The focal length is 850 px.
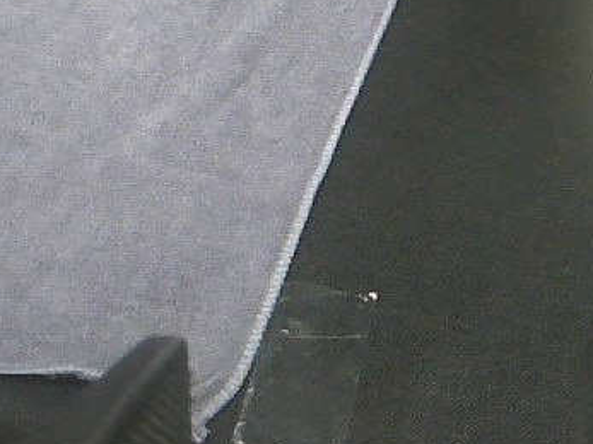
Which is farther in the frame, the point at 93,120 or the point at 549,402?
the point at 93,120

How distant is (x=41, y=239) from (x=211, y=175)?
8.4 cm

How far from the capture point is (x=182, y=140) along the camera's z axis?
450mm

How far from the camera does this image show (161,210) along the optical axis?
1.402ft

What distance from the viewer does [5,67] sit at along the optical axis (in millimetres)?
479

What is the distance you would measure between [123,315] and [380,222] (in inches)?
5.00

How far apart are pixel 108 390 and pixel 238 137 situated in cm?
35.4

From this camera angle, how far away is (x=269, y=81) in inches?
18.52

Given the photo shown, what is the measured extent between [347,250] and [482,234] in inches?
2.65

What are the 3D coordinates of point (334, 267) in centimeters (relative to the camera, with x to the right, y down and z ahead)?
(1.8, 2.2, 40.9)

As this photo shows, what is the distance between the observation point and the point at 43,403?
1.239 ft

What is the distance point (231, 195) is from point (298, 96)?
72mm

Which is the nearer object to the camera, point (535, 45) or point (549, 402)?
point (549, 402)

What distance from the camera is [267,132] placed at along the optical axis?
17.79 inches

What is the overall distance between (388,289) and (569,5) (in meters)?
0.224

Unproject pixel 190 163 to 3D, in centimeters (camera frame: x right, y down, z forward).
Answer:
(-5.4, -3.0, 44.2)

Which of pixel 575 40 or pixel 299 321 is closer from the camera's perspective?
pixel 299 321

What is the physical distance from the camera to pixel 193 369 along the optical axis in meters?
0.383

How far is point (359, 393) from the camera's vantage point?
14.79 inches

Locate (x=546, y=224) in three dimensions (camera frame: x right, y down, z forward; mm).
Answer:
(124, 2, 417)

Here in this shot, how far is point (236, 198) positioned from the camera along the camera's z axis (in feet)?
1.409
